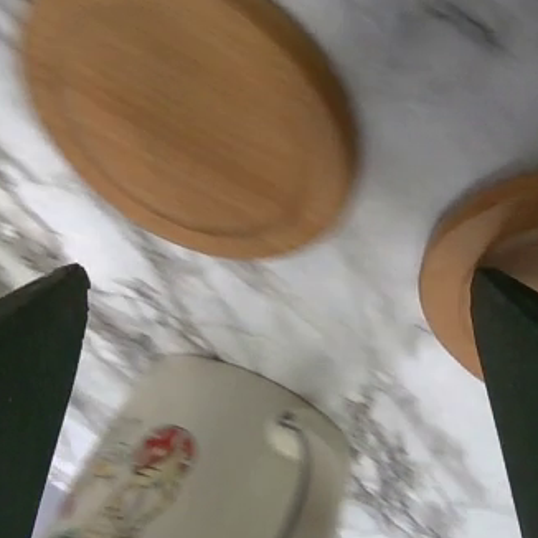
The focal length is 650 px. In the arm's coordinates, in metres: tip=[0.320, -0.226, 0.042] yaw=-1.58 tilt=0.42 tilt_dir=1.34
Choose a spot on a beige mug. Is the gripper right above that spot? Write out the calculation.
Beige mug: at (212, 487)
Where the gripper would land: (313, 221)
Error right in the image: about -0.022 m
Error up in the image: about -0.107 m
Image right, in the arm's axes = (cos(yaw), sin(yaw)) = (cos(-1.58), sin(-1.58)) = (-0.009, -1.000)
Image up, in the arm's axes = (-sin(yaw), cos(yaw)) = (1.000, -0.009)
Move = error right * image right + error up * image up = -0.022 * (-0.009, -1.000) + (-0.107) * (1.000, -0.009) = (-0.107, 0.023) m
Goal = tip + move = (0.320, -0.226) + (-0.107, 0.023) = (0.213, -0.203) m
Distance to move = sqrt((-0.107)^2 + 0.023^2) = 0.109 m
Lined up (within 0.02 m)? 0.109 >= 0.02, so no
